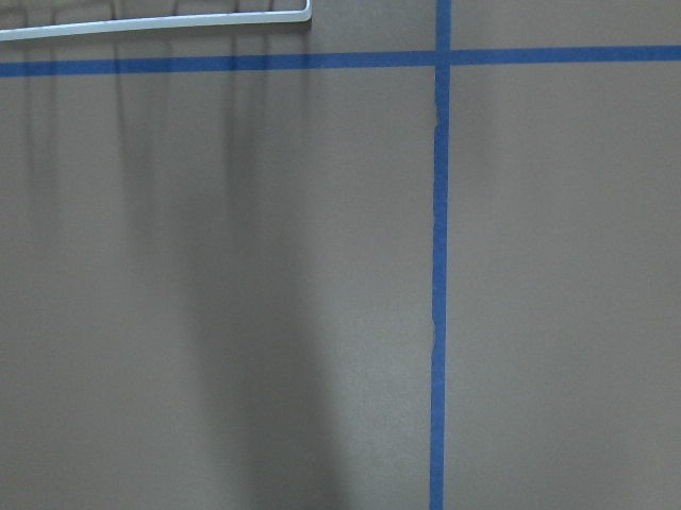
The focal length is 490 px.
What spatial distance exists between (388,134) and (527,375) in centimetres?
19.7

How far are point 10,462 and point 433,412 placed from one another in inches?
12.85

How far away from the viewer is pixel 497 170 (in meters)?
0.337

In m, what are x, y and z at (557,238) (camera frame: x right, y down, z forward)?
(0.148, -0.010, 0.339)

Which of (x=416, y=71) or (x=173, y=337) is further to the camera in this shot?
(x=173, y=337)

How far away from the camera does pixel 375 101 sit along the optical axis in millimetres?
336

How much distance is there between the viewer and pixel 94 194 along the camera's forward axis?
1.156 ft

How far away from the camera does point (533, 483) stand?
0.358 m

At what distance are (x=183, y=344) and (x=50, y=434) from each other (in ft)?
0.419

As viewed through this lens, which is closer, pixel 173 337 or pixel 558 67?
pixel 558 67

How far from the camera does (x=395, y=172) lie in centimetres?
34.0

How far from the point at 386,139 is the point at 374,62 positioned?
0.052 meters

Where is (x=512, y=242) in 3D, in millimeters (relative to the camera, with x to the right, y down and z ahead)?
(118, -7, 341)

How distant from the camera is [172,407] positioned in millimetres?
366

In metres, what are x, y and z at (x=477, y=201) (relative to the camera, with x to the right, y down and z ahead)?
(0.093, -0.036, 0.339)

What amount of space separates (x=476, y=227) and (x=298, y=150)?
0.442ft

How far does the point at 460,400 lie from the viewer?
0.354 m

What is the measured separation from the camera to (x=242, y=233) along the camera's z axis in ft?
1.148

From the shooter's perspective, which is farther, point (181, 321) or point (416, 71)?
point (181, 321)

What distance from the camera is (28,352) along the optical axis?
1.205 feet

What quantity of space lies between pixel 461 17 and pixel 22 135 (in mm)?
317
